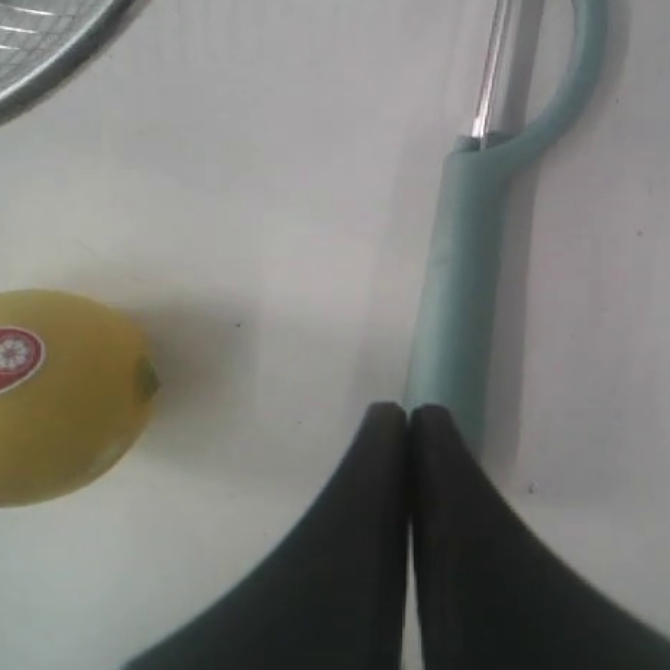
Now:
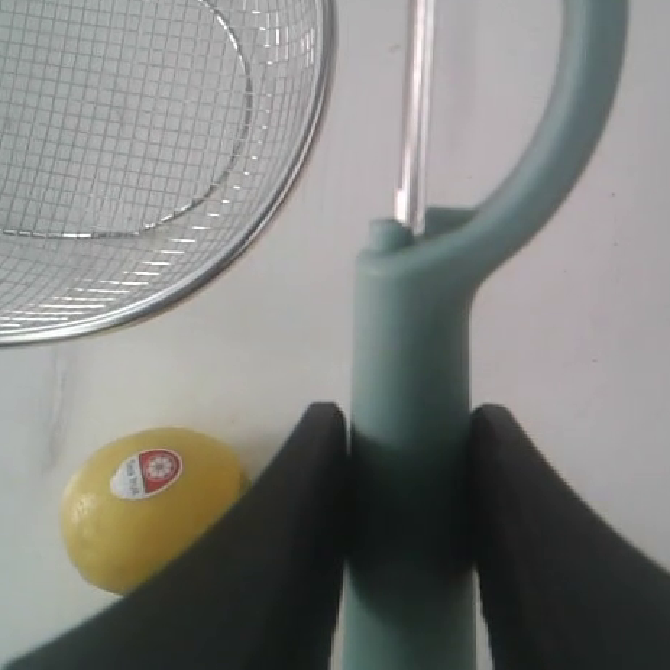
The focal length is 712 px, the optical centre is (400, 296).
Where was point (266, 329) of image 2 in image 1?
[178, 155]
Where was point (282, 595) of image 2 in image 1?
on the gripper
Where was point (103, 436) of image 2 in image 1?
out of view
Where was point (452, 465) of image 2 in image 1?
moved
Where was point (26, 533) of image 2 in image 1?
out of view
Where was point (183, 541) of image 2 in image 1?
[49, 453]
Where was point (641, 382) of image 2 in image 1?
out of view
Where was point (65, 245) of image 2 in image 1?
out of view
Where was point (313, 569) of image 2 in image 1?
on the gripper
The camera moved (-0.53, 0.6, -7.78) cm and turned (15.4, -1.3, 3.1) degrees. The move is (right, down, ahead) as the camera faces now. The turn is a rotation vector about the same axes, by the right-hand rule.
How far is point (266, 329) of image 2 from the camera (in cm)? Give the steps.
Match in image 1: (178, 155)
Lens distortion: small
Corrected for the turn = (178, 155) rotated by (-15.4, 1.3, -3.1) degrees = (197, 360)
Shift in x = 197 − 266 = -69 px
Pixels from centre = 197 − 400 = -203 px
Depth = (focal length × move right − pixels from centre × move ahead) / shift = (712 × (-0.53) − (-203) × (-7.78)) / (-69) = (-377.36 − 1579.34) / (-69) = -1956.7 / (-69) = 28.4 cm
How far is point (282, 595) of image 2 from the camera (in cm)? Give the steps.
Match in image 1: it moves with the camera, so can't triangulate
Depth by eye ≈ 6.9 cm
